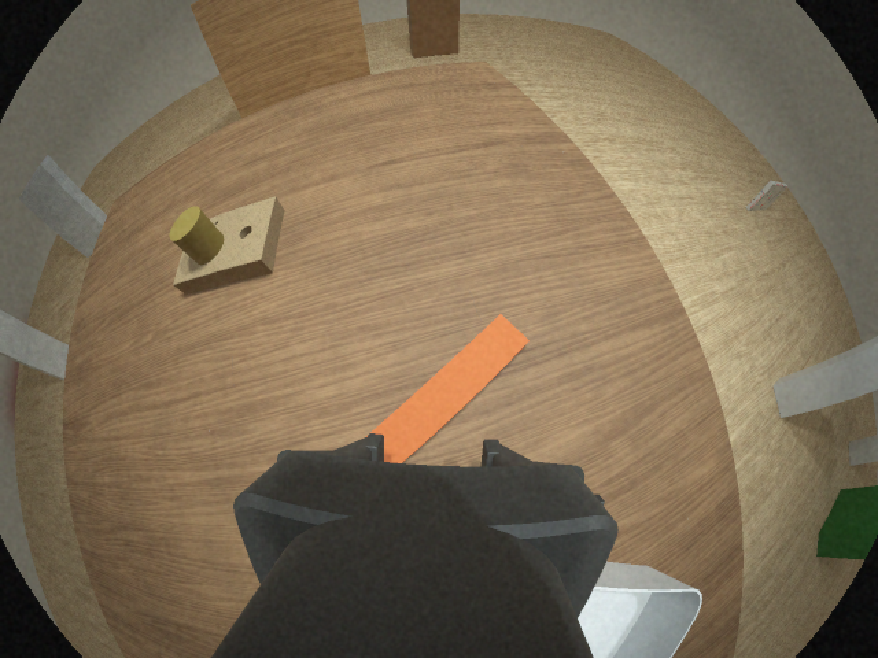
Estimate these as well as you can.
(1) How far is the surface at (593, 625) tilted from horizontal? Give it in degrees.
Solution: 0
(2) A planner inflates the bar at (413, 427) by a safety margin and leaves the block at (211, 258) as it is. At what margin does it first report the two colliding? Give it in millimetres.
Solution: 152
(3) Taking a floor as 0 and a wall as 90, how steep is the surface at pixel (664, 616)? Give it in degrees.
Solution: 90
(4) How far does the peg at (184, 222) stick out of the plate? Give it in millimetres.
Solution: 39
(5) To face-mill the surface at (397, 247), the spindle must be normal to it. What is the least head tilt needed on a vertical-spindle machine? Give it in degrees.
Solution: 0
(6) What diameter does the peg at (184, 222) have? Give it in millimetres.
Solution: 35
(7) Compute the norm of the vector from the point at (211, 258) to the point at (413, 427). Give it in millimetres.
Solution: 217
